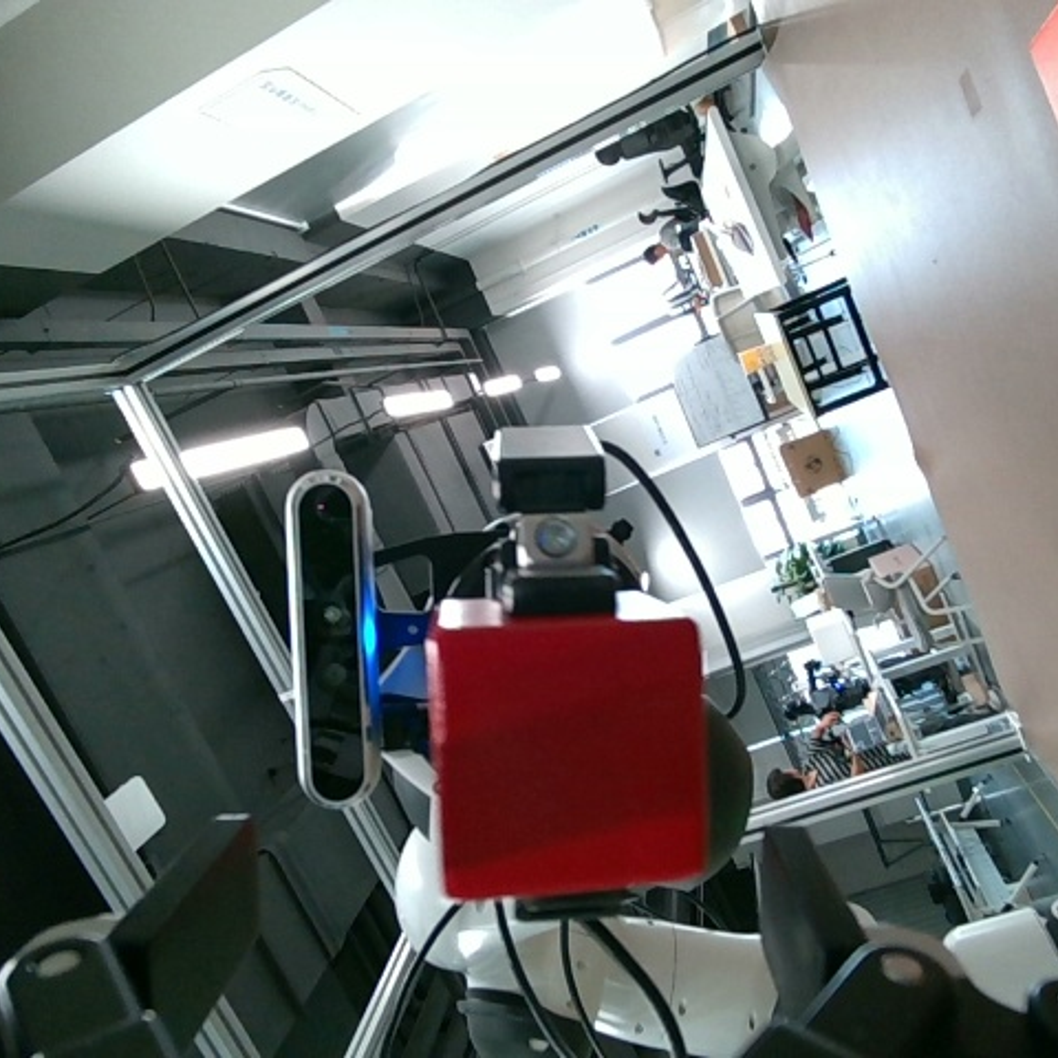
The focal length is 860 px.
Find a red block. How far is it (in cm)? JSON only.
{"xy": [565, 717], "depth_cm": 16.9}
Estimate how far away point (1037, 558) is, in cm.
91.6
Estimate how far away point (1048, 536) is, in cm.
84.0
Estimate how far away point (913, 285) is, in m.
0.96
